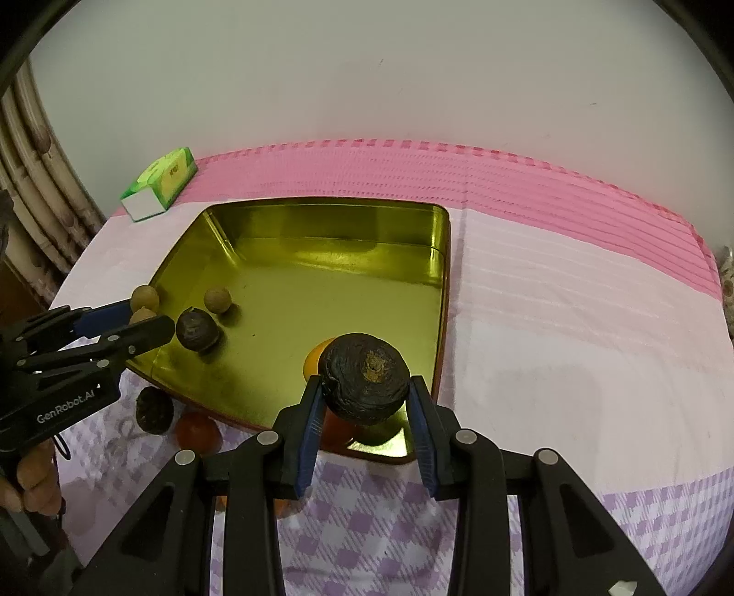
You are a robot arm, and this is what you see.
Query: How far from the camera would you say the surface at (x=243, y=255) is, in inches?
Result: Somewhere near 10.4 in.
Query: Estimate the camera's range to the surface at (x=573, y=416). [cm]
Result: Roughly 14.7 cm.
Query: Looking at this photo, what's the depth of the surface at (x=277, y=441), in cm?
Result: Approximately 7.6 cm.
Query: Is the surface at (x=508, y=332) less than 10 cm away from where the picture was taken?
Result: No.
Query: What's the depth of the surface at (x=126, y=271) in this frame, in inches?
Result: Estimated at 11.6 in.
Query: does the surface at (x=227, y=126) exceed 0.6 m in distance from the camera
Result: No.
